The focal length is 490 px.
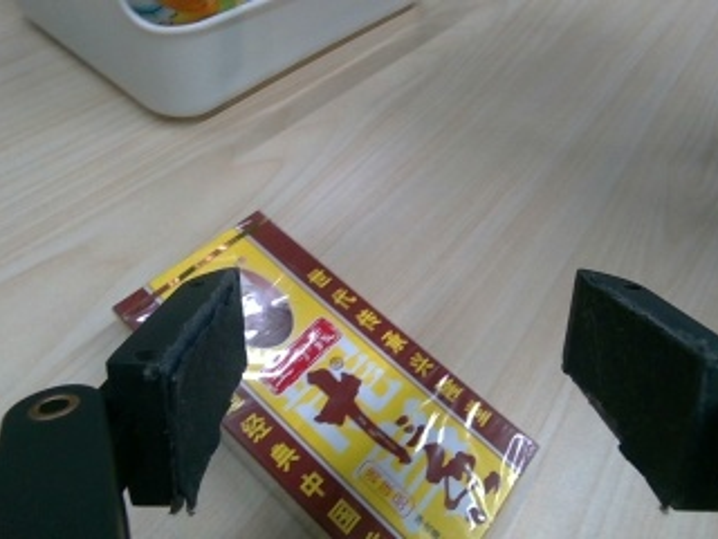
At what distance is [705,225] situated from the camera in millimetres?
248

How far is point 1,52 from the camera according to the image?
23.4 cm

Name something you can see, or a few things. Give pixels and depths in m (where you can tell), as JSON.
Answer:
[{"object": "pale matt wood-grain table", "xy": [562, 144], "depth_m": 0.265}, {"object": "glossy film-wrapped card box", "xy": [360, 394]}, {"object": "smooth white plastic tray", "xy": [225, 57], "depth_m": 0.208}]

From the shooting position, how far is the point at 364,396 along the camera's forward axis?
5.61 inches

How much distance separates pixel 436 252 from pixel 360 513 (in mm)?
114

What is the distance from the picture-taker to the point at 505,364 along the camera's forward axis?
7.24 inches

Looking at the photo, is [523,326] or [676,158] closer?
[523,326]

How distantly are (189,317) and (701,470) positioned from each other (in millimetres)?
79

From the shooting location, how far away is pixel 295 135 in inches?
9.23

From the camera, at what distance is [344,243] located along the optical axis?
203 millimetres

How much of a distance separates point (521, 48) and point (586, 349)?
28.2cm

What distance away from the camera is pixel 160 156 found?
8.40 inches

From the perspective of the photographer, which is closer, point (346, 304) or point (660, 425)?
point (660, 425)

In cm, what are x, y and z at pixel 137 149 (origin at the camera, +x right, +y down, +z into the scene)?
(-9.7, -5.3, 21.4)

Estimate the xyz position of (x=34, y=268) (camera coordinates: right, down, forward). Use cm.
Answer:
(-11.6, 0.0, 17.4)

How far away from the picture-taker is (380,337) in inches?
6.06

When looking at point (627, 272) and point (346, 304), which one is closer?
point (346, 304)

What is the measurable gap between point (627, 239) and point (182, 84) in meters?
0.215
